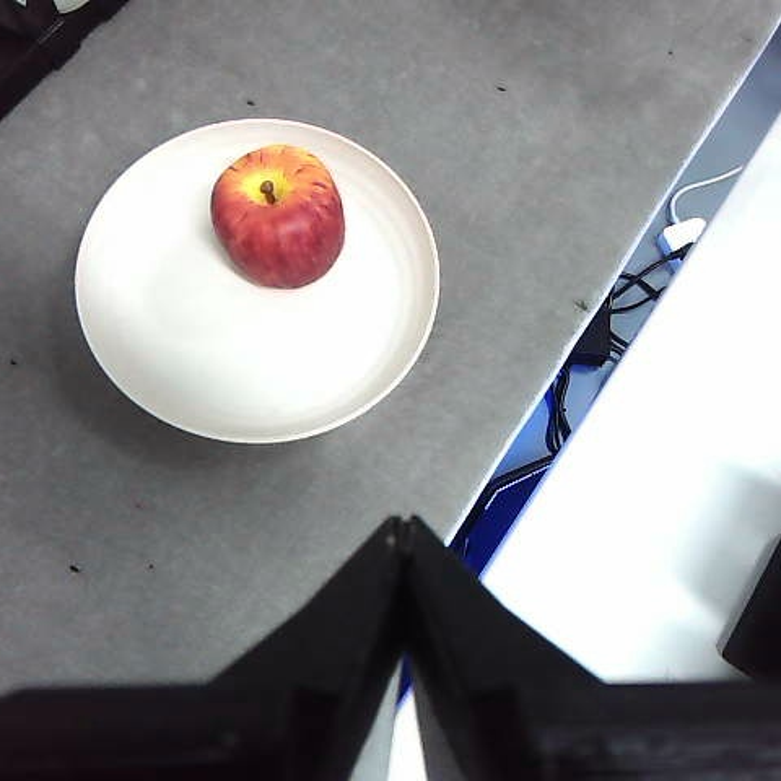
Q1. Relative to the camera, where is the apple? Axes are x right, y up, z backward; units are inches.
A1. (-2.7, 3.9, -15.8)

